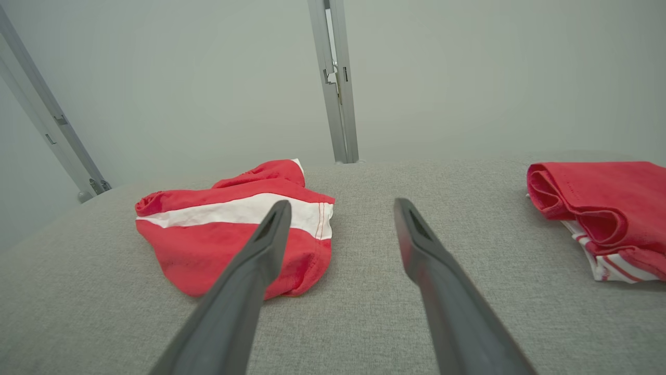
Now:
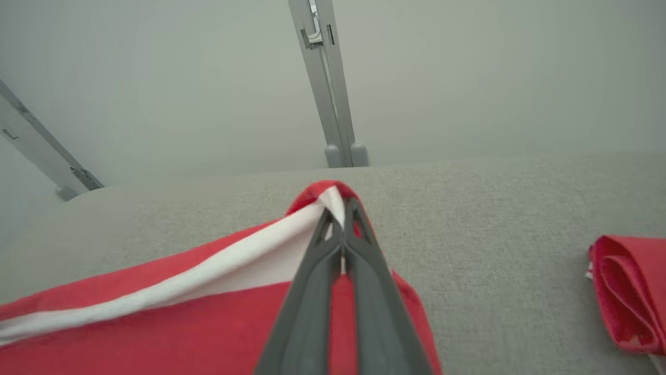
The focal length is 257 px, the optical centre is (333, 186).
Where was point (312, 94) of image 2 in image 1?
[326, 118]
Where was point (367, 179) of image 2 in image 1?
[377, 163]
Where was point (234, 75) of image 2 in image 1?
[265, 101]
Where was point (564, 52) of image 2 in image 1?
[516, 92]
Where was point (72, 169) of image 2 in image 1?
[91, 180]
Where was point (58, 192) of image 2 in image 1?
[80, 197]
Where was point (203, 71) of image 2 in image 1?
[240, 97]
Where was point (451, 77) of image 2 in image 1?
[435, 108]
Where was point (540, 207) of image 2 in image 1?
[498, 170]
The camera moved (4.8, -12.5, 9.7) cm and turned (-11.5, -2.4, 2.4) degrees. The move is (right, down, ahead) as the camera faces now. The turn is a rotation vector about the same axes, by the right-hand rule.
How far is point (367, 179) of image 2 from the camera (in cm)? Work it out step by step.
Match in image 1: (377, 163)
Lens distortion: small
With the camera's turn undone = (377, 163) rotated by (11.5, 2.4, -2.4) degrees = (388, 107)
Disparity in y = 107 - 179 = -72 px
Pixels from centre = 107 - 186 = -79 px
Depth = (focal length * move down - pixels from centre * move ahead) / disparity = (257 * (-12.5) - (-79) * 9.7) / (-72) = (-3212.5 - (-766.3)) / (-72) = -2446.2 / (-72) = 34.0 cm
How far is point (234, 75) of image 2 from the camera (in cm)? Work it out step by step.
Match in image 1: (265, 101)
Lens distortion: small
With the camera's turn undone = (265, 101) rotated by (11.5, 2.4, -2.4) degrees = (266, 43)
Disparity in x = 266 - 234 = 32 px
Pixels from centre = 266 - 333 = -67 px
Depth = (focal length * move right - pixels from centre * move ahead) / disparity = (257 * 4.8 - (-67) * 9.7) / 32 = (1233.6 - (-649.9)) / 32 = 1883.5 / 32 = 58.9 cm
